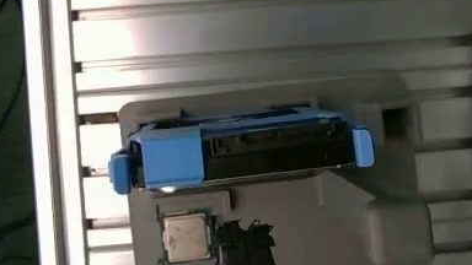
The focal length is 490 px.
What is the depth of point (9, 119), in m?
1.16
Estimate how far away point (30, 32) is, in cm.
36.7
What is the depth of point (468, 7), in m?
0.38
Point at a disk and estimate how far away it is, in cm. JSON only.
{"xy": [240, 155], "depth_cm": 21.6}
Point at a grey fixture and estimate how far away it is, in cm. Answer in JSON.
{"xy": [369, 218], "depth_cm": 22.9}
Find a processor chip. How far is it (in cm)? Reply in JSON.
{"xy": [186, 236], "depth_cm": 34.8}
